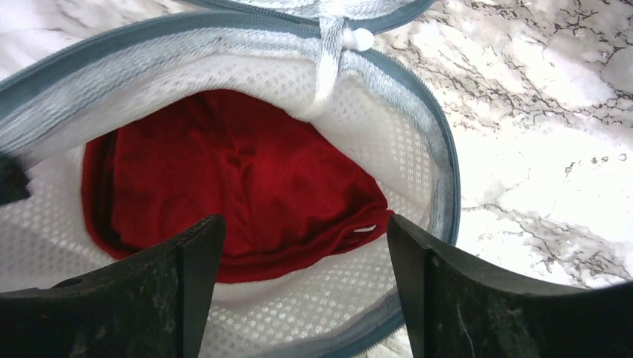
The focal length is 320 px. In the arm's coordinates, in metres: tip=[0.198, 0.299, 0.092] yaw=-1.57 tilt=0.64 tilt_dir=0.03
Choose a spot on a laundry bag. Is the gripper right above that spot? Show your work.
Laundry bag: pixel (229, 110)
Spot straight below the gripper: (307, 195)
Error right in the image ≈ -0.046 m
Error up in the image ≈ 0.048 m
Image right, in the arm's axes = (cos(yaw), sin(yaw)) = (cos(-1.57), sin(-1.57)) = (0.001, -1.000)
Image up, in the arm's axes = (-sin(yaw), cos(yaw)) = (1.000, 0.001)
Move = error right × image right + error up × image up = -0.046 × (0.001, -1.000) + 0.048 × (1.000, 0.001) = (0.048, 0.046) m
Goal = tip + move = (0.198, 0.299) + (0.048, 0.046) = (0.246, 0.345) m
Distance to move = √(0.048² + 0.046²) = 0.066 m
Lined up (within 0.02 m)? 0.066 ≥ 0.02, so no
